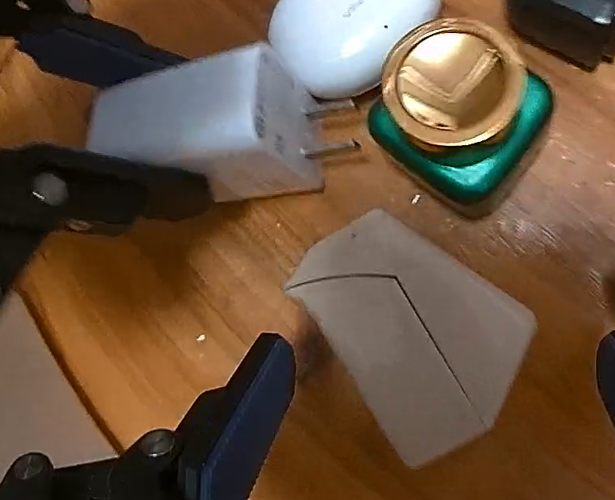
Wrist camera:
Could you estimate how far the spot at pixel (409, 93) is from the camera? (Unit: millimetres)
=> Somewhere near 97 millimetres.
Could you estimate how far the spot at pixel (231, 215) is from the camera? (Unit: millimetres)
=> Somewhere near 159 millimetres.
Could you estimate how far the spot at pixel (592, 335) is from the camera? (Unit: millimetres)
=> Somewhere near 114 millimetres.
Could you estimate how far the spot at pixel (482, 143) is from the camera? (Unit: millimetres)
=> Somewhere near 94 millimetres.
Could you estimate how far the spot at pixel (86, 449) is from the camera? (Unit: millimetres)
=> Somewhere near 177 millimetres.
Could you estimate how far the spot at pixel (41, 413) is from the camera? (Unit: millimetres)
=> Somewhere near 188 millimetres.
